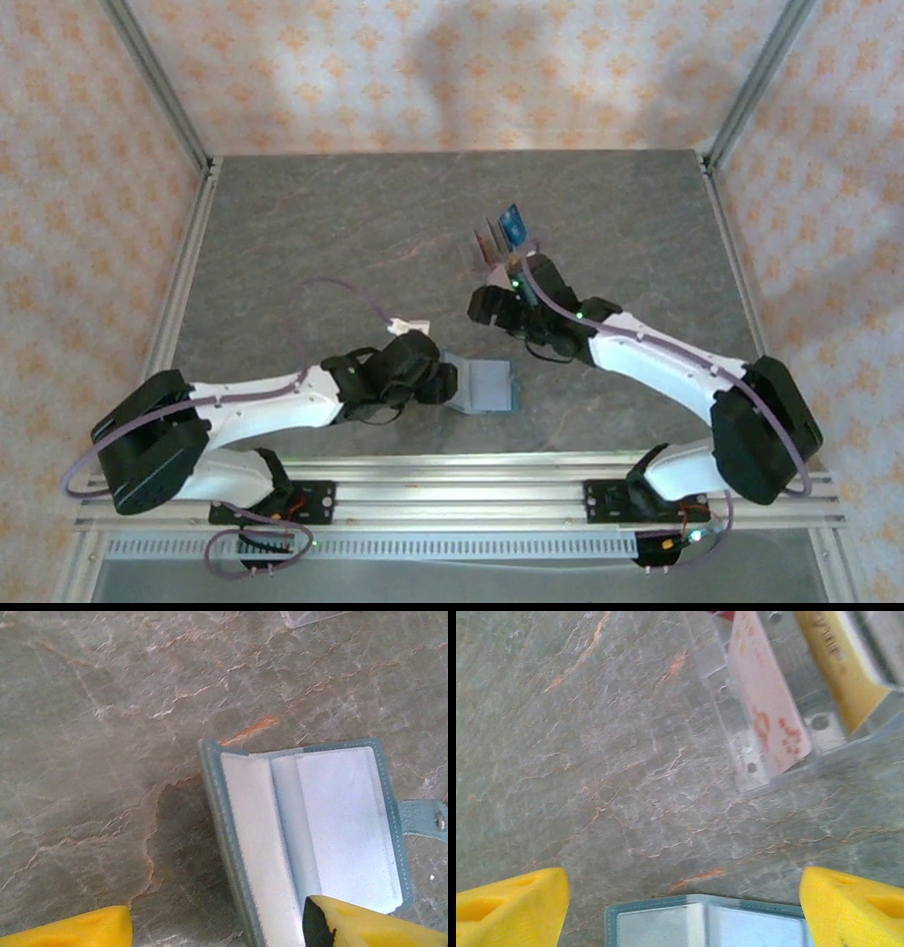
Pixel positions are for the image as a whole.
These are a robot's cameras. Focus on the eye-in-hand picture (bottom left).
The horizontal offset in the image from the tool tip to the card holder at x=334, y=837 is 64mm to the right.
